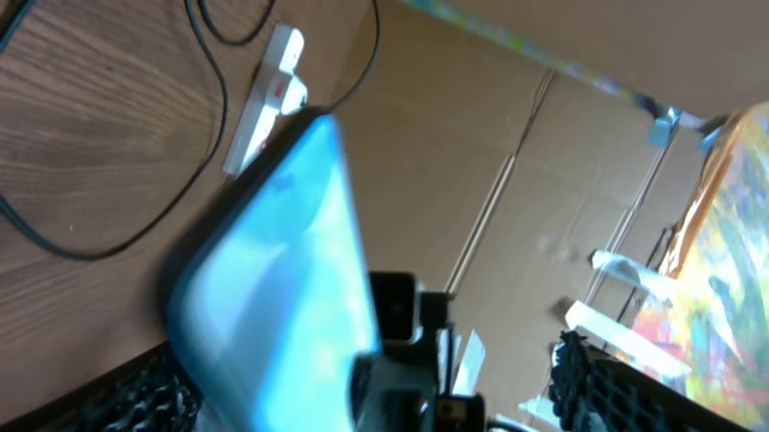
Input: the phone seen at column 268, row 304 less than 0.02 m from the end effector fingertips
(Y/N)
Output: N.
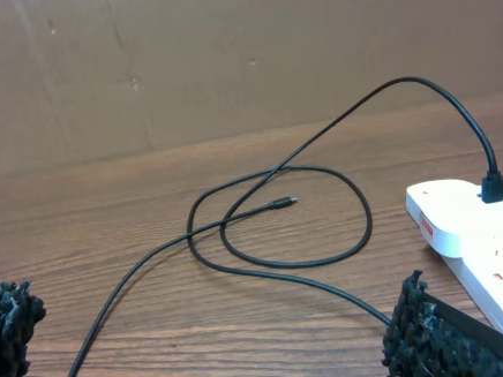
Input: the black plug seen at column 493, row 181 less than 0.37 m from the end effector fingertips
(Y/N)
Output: Y.
